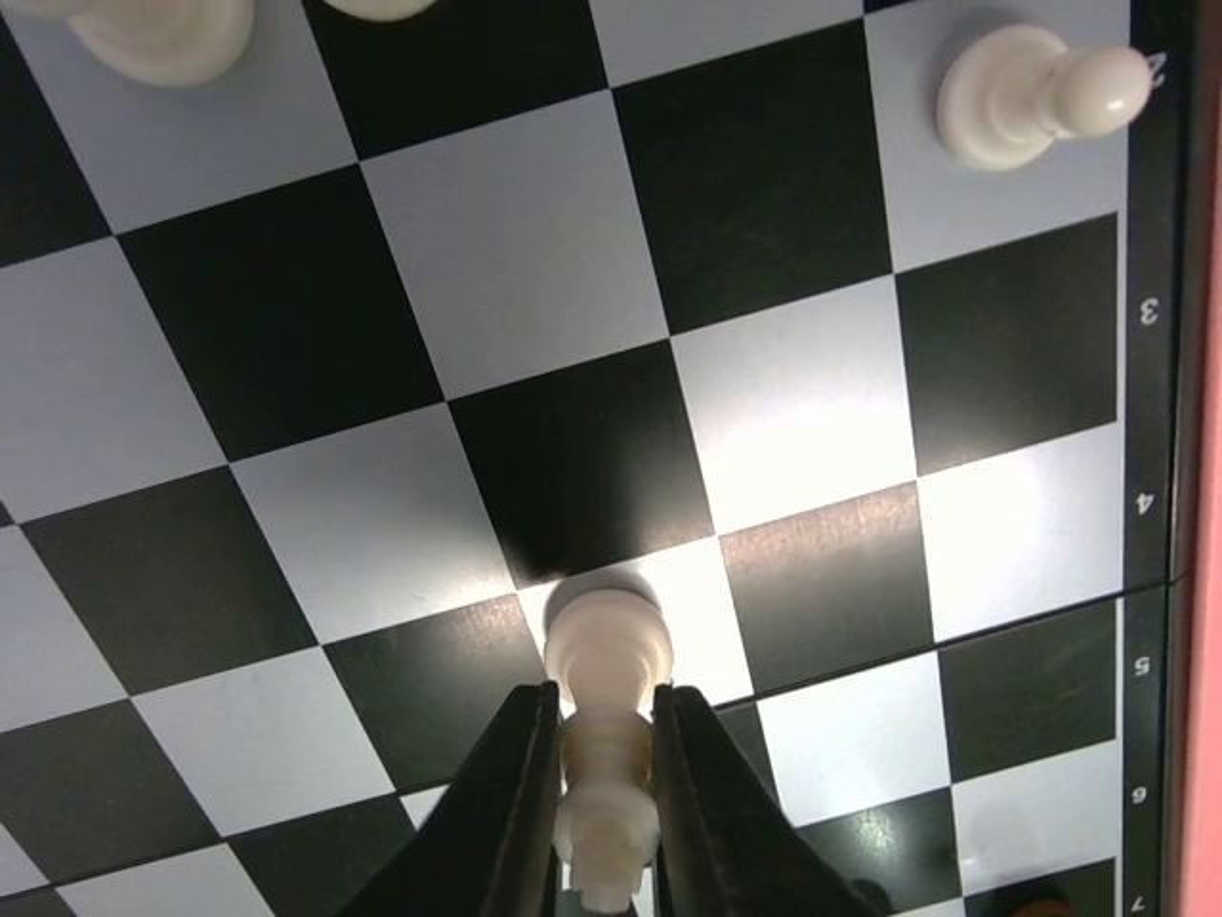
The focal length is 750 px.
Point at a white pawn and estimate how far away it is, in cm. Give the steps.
Pixel: (1020, 94)
Opposite edges: (938, 123), (1135, 51)
Size in the image = sqrt((1135 - 938)^2 + (123 - 51)^2) = 210 px
True size: about 2.2 cm
Depth = focal length * true size / size in the image = 750 * 2.2 / 210 = 7.9 cm
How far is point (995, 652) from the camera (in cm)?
12.6
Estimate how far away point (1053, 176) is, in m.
0.097
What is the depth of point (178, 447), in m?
0.101
